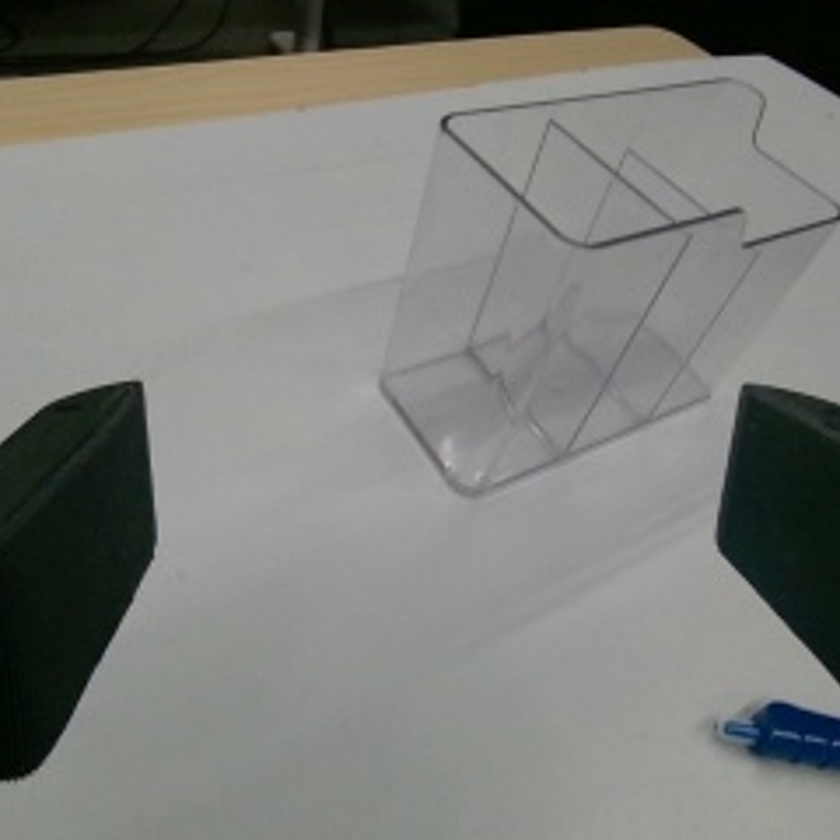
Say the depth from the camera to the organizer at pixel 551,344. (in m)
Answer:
Approximately 0.197 m.
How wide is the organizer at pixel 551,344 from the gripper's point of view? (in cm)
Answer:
Looks like 14.3 cm.
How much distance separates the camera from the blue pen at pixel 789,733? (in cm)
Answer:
Roughly 20.4 cm from the viewpoint.
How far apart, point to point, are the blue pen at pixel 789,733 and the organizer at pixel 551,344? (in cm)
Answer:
Roughly 12.3 cm in a straight line.
